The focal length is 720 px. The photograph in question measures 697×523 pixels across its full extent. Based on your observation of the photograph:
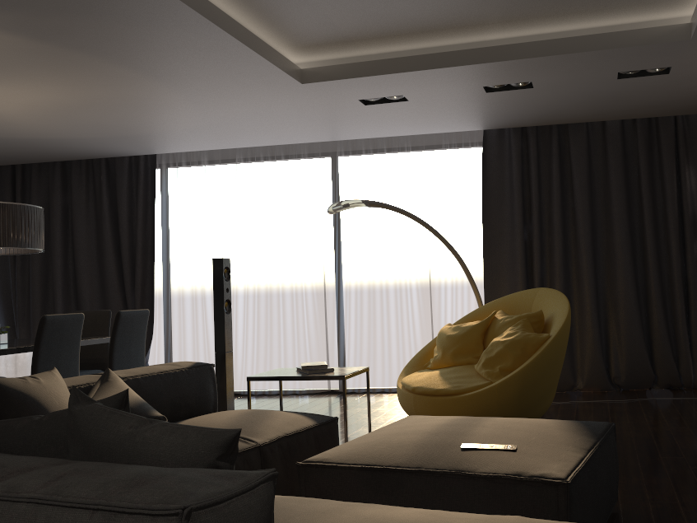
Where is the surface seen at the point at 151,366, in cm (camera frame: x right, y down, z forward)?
(-103, 55, 394)

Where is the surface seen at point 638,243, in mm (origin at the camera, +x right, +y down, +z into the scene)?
(2710, -169, 6558)

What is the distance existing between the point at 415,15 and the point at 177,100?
6.70 ft

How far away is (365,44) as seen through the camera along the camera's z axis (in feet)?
16.0

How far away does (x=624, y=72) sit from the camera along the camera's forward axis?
499cm

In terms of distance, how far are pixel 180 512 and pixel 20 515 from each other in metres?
0.38

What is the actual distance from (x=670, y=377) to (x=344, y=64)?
4.13 metres

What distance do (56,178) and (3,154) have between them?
2.24 feet

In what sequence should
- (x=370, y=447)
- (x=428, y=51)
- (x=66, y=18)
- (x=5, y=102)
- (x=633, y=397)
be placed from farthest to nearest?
(x=633, y=397), (x=5, y=102), (x=428, y=51), (x=66, y=18), (x=370, y=447)

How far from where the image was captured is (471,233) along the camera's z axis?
7163 millimetres

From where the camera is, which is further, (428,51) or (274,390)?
(274,390)

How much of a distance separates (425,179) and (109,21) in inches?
156

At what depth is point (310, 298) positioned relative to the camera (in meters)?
7.55

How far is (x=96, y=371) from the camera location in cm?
606

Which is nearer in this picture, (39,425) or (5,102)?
(39,425)

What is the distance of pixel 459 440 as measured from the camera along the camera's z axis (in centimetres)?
279

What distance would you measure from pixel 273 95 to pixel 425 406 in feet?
8.24

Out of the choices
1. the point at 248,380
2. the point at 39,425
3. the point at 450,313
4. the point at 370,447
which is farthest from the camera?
the point at 450,313

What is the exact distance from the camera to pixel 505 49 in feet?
15.3

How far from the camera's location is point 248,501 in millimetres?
1340

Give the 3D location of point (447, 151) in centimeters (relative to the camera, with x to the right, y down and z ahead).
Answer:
(100, -111, 723)

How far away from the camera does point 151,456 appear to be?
166cm

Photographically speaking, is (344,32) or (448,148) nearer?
(344,32)
